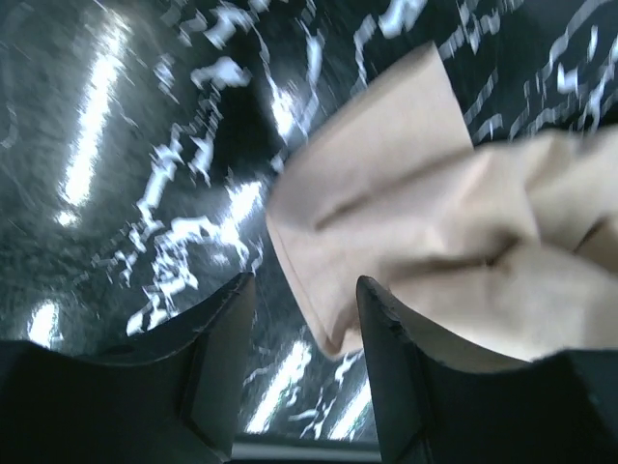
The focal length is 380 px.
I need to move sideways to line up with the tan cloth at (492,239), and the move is 104 millimeters to the right.
